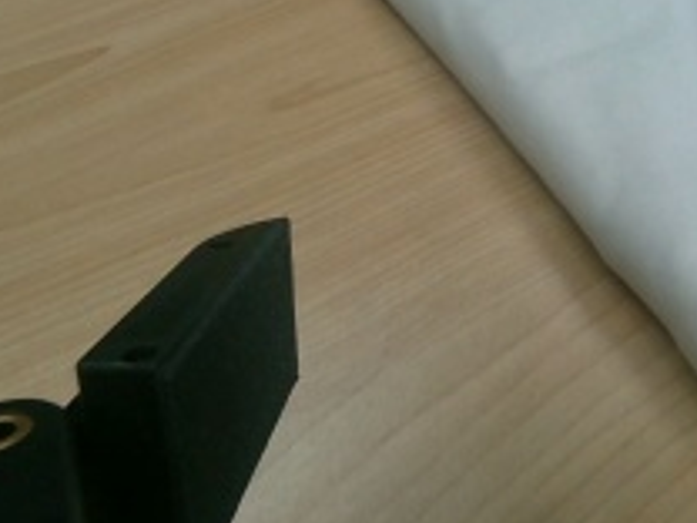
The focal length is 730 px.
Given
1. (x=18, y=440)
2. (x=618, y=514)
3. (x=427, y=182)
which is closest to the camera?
(x=18, y=440)

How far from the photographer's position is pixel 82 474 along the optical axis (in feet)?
0.22

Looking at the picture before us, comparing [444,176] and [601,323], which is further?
[444,176]

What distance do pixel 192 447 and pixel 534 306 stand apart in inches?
4.58

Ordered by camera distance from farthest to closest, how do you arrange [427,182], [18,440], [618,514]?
[427,182] → [618,514] → [18,440]

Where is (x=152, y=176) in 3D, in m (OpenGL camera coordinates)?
(-0.053, 0.024, -0.213)

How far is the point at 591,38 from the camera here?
0.600ft

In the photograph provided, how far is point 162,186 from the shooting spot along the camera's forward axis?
0.692ft

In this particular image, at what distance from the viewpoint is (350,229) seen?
7.63 inches

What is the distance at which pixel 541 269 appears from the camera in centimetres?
17.9

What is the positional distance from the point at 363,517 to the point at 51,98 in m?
0.16

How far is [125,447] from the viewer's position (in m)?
0.07

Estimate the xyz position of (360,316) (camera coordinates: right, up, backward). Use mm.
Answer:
(4, -13, -180)

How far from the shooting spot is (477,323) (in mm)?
174

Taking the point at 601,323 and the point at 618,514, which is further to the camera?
the point at 601,323

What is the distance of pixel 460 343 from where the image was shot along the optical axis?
0.564 ft

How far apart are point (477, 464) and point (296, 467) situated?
0.04m

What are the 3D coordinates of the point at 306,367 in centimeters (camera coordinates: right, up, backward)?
(-0.9, -2.4, -17.5)

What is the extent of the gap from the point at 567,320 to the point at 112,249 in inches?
4.65

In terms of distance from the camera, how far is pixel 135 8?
0.843 ft

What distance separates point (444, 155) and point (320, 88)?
0.155 feet

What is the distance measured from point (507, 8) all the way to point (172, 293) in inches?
5.91

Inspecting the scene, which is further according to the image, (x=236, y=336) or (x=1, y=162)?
(x=1, y=162)
